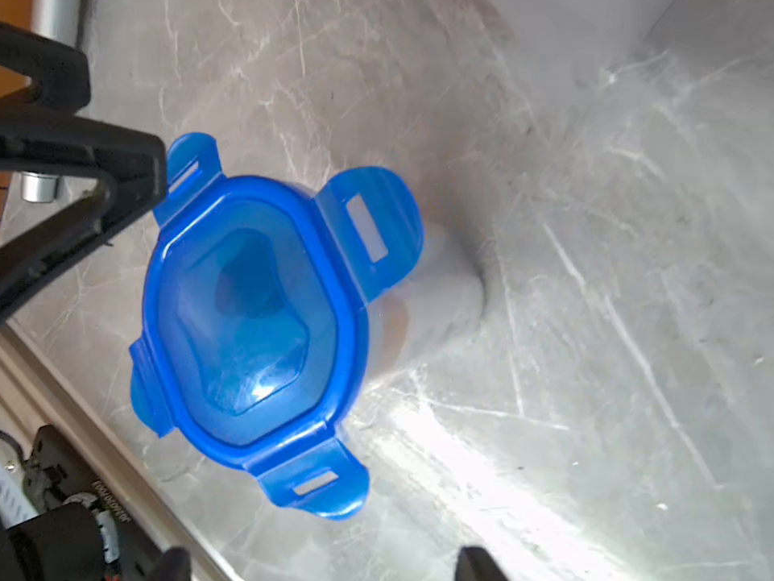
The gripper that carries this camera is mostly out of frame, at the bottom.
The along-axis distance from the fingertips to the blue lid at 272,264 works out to 8.3 cm.
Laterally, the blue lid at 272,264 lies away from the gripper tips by 1.6 cm left.
